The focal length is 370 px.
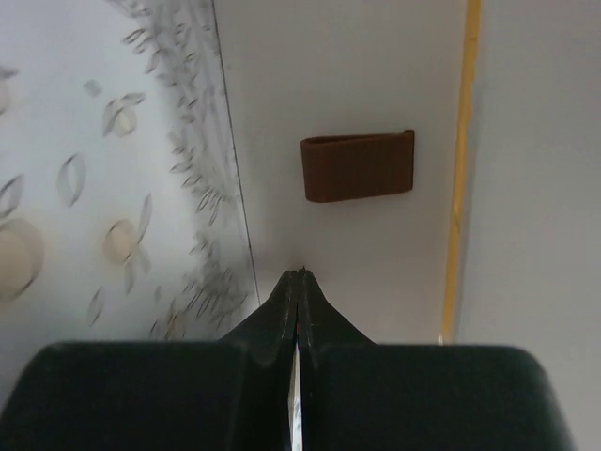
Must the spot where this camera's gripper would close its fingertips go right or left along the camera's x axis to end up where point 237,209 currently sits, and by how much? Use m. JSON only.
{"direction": "left", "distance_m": 0.022}

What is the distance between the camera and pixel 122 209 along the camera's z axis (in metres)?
0.079

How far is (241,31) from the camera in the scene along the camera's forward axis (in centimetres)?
11.9

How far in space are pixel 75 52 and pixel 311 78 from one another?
0.074 meters

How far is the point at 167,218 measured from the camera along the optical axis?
95mm

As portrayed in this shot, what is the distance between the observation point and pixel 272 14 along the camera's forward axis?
117mm

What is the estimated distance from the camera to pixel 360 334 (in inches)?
3.23

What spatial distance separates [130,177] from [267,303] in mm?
48

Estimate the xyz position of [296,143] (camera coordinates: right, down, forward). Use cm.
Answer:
(-0.2, -3.1, 13.1)

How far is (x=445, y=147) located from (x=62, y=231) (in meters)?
0.118

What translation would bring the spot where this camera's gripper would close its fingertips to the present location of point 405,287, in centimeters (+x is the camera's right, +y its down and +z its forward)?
(4.4, 0.4, 0.1)

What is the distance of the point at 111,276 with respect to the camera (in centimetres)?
7.7

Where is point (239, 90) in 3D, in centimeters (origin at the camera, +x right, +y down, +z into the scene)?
(-2.1, -4.7, 12.5)

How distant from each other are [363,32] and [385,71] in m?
0.014

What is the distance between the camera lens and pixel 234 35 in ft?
0.390

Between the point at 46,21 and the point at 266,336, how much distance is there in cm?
7.1

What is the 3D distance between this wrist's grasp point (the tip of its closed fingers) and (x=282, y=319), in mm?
58

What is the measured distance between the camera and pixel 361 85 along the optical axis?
0.123m

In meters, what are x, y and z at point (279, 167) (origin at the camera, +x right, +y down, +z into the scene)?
(-0.008, -0.023, 0.135)

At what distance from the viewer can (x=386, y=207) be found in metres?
0.139

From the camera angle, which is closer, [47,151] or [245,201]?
[47,151]

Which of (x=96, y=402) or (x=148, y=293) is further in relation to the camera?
(x=148, y=293)

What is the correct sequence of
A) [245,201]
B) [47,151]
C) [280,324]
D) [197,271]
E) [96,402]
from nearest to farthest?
[96,402]
[47,151]
[280,324]
[197,271]
[245,201]

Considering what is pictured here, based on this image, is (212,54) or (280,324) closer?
(280,324)

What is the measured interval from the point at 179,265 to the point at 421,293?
0.321 feet

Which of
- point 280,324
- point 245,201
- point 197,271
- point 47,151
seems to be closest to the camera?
point 47,151
